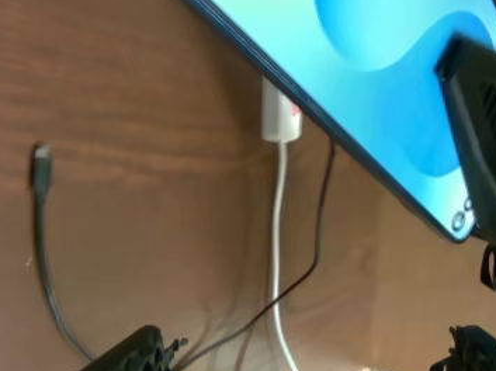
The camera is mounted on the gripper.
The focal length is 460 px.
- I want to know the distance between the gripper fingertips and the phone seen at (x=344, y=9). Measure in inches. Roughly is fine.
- 3 in
